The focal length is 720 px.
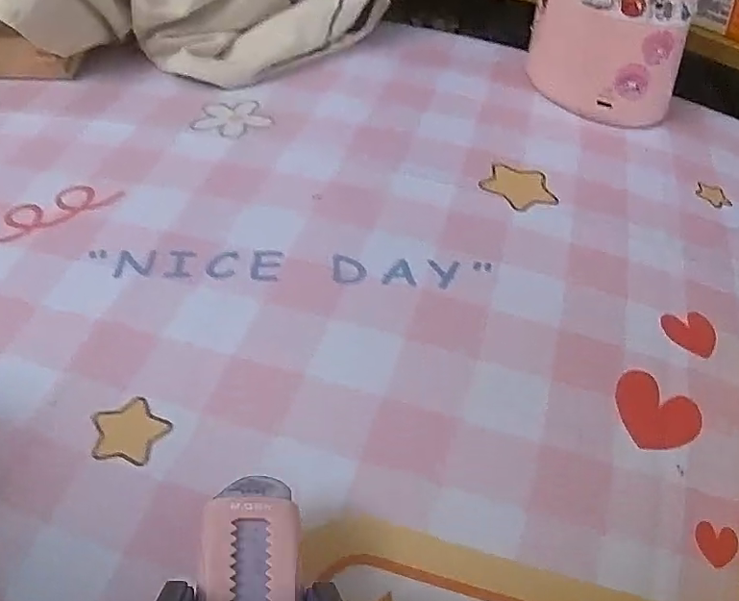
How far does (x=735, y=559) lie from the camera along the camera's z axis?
0.659 feet

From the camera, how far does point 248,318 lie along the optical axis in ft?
0.835

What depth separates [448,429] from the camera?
0.227 meters

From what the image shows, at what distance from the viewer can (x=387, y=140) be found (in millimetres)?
344

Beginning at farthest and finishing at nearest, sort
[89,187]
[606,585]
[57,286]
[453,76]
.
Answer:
[453,76] → [89,187] → [57,286] → [606,585]

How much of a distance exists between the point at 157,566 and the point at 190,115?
24.2 cm

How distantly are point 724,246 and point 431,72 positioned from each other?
186mm

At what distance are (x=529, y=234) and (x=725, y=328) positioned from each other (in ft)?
0.303

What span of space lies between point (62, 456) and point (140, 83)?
24.7cm

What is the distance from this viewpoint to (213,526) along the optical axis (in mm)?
131

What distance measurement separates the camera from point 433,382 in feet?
0.789

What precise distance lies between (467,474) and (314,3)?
288mm

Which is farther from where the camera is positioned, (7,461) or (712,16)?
(712,16)

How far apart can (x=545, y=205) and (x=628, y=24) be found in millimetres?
118

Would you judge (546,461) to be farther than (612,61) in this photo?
No

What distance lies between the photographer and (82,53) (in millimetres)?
390

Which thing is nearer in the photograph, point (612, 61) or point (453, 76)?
point (612, 61)

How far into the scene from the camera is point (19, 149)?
0.332 metres

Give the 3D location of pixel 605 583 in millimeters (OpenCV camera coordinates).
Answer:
(72, 79, 193)

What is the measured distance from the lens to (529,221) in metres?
0.308

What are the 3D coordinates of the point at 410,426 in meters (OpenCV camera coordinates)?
(0.013, 0.040, 0.227)

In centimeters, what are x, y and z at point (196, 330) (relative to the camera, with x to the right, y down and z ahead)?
(-6.1, 1.0, 25.0)

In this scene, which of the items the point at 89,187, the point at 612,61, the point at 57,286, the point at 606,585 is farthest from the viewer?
the point at 612,61
